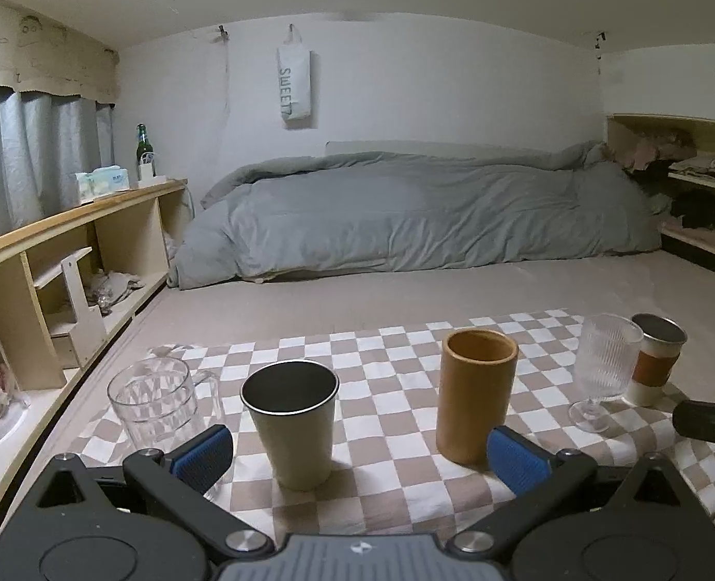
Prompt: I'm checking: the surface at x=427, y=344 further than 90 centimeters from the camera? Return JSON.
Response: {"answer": false}

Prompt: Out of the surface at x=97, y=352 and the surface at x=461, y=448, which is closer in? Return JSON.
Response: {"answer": "surface at x=461, y=448"}

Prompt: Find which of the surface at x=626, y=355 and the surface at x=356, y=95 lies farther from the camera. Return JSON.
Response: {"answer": "surface at x=356, y=95"}

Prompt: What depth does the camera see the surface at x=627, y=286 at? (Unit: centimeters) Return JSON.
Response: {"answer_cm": 99.3}

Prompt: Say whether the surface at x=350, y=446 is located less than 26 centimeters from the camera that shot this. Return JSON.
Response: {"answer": false}

